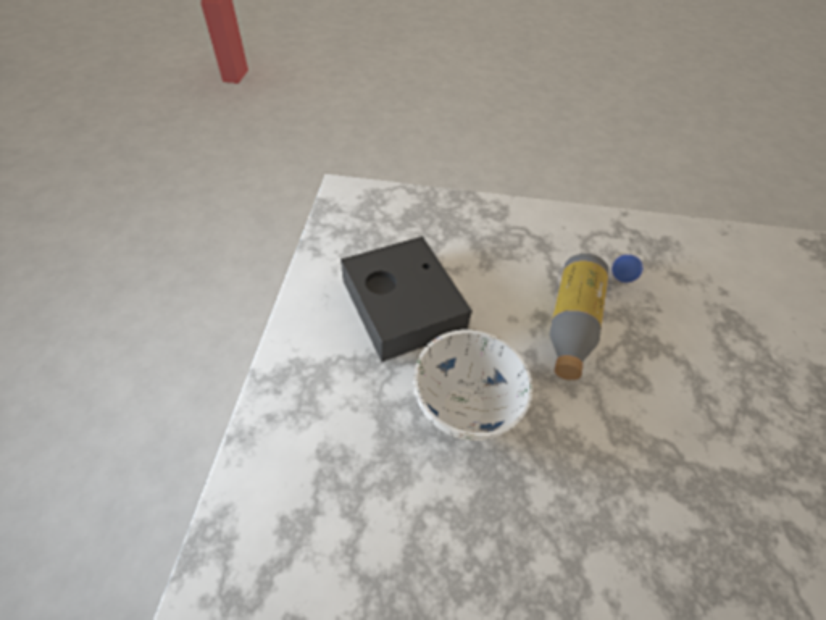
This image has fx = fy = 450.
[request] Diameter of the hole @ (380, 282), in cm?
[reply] 3.9
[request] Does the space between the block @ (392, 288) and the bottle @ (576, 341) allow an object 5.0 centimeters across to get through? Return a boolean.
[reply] True
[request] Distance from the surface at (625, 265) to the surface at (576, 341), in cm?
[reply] 16.9
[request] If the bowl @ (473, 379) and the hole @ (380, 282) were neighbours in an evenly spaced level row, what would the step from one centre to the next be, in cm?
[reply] 17.3
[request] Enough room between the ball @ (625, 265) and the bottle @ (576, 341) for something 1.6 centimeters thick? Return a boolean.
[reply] True
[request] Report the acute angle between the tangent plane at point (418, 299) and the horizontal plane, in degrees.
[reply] 0
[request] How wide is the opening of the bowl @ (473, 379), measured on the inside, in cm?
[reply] 11.3
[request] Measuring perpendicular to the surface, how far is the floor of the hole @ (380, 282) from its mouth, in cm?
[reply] 1.1
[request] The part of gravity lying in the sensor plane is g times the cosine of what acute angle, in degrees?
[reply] 52
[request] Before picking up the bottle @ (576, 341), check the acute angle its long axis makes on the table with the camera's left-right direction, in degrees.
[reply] 70
